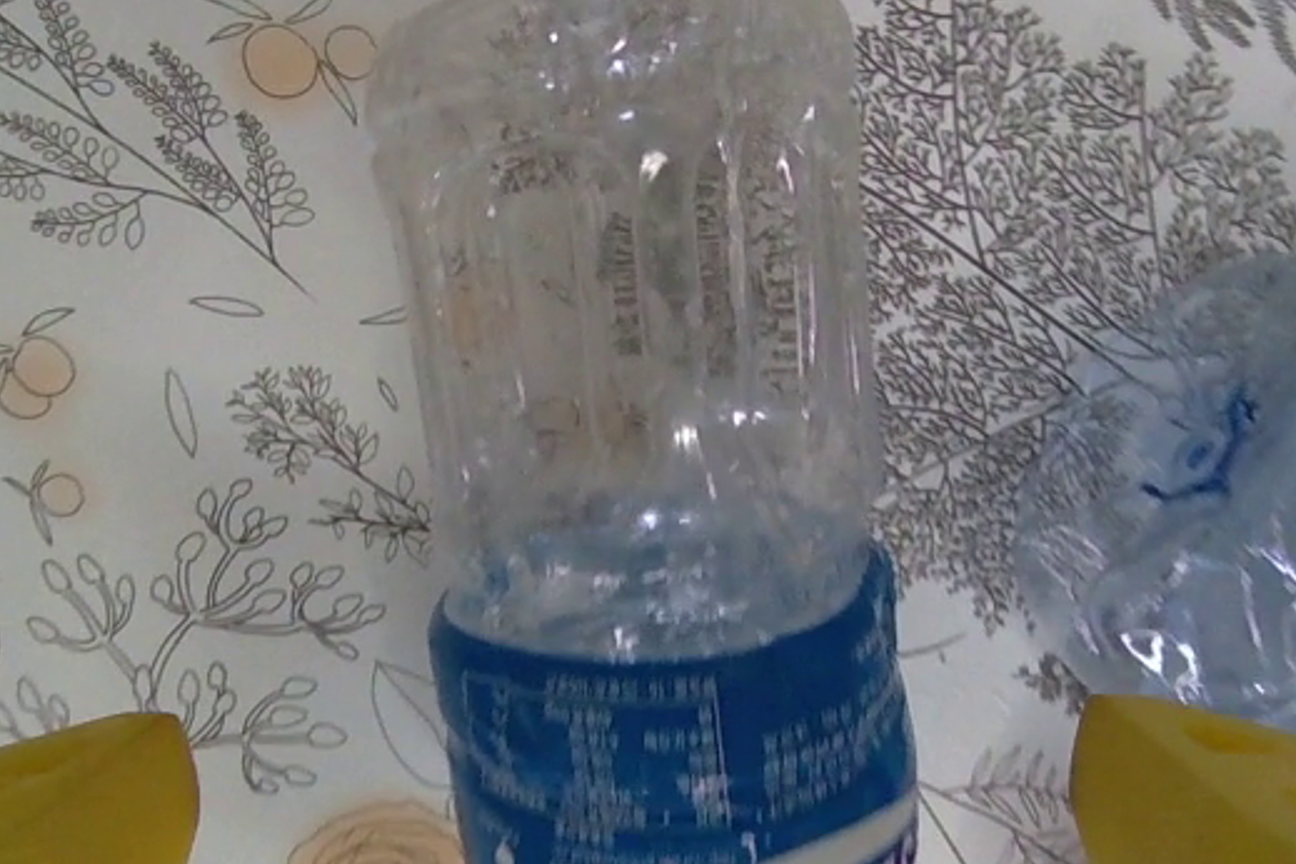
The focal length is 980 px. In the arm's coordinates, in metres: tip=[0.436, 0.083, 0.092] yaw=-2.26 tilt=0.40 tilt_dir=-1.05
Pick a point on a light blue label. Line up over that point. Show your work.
Light blue label: pixel (685, 825)
Where the gripper would land: (611, 709)
Gap right in the image ≈ 0.007 m
Gap up in the image ≈ -0.012 m
Image right, in the arm's axes = (cos(yaw), sin(yaw)) = (cos(-2.26), sin(-2.26)) = (-0.636, -0.772)
Image up, in the arm's axes = (-sin(yaw), cos(yaw)) = (0.772, -0.636)
Move = gap right × image right + gap up × image up = 0.007 × (-0.636, -0.772) + (-0.012) × (0.772, -0.636) = (-0.014, 0.002) m
Goal = tip + move = (0.436, 0.083) + (-0.014, 0.002) = (0.422, 0.085) m
Distance to move = √((-0.014)² + 0.002²) = 0.014 m
Lined up to begin with (within 0.02 m)? 0.014 < 0.02, so yes
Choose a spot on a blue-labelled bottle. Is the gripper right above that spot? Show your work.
Blue-labelled bottle: pixel (618, 158)
Where the gripper would land: (611, 709)
Gap right in the image ≈ 0.009 m
Gap up in the image ≈ 0.067 m
Image right, in the arm's axes = (cos(yaw), sin(yaw)) = (cos(-2.26), sin(-2.26)) = (-0.636, -0.772)
Image up, in the arm's axes = (-sin(yaw), cos(yaw)) = (0.772, -0.636)
Move = gap right × image right + gap up × image up = 0.009 × (-0.636, -0.772) + 0.067 × (0.772, -0.636) = (0.046, -0.050) m
Goal = tip + move = (0.436, 0.083) + (0.046, -0.050) = (0.482, 0.033) m
Distance to move = √(0.046² + (-0.050)²) = 0.068 m
Lined up (within 0.02 m)? 0.068 ≥ 0.02, so no
